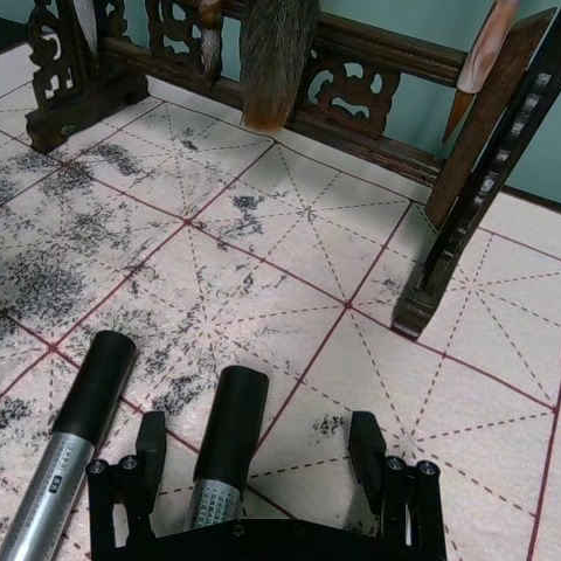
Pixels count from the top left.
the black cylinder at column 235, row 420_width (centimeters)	2.0
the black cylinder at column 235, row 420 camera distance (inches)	6.7
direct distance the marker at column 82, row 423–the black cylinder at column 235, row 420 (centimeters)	5.6
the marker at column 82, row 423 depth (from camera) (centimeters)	16.7
